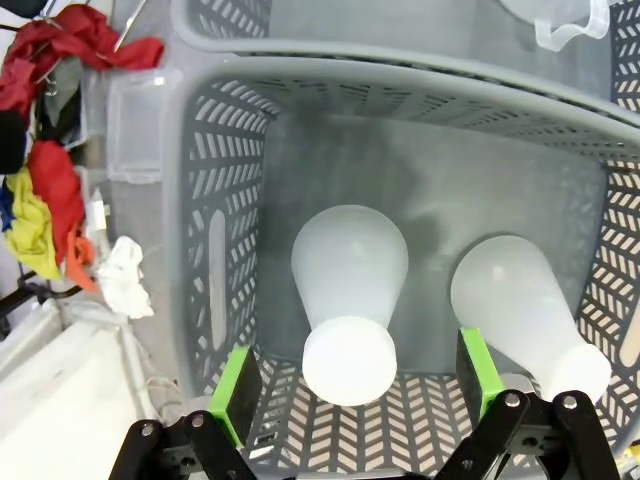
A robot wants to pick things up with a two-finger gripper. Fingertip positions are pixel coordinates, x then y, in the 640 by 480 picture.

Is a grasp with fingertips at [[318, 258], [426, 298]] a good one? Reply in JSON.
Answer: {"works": false, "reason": "slips"}

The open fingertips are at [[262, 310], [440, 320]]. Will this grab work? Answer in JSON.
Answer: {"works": true}

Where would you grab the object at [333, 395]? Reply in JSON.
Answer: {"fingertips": [[296, 305], [409, 340]]}

